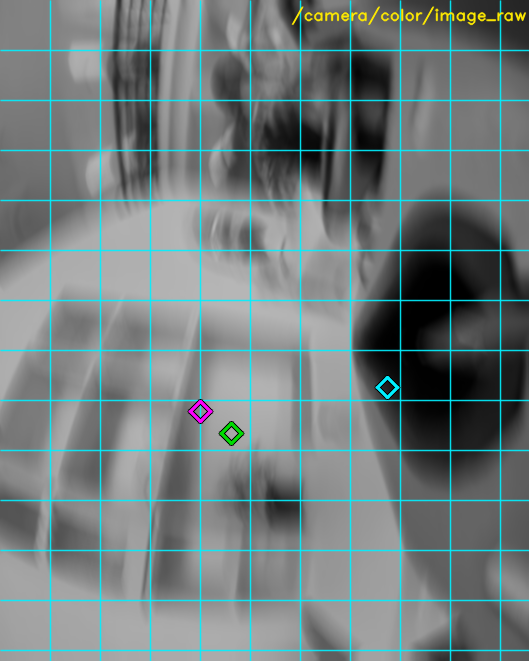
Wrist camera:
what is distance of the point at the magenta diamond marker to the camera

I'd say 1.073 m.

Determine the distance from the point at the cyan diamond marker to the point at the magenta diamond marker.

Around 1.147 m.

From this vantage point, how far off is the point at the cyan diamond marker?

About 0.061 m.

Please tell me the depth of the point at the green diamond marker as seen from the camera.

1.048 m or so.

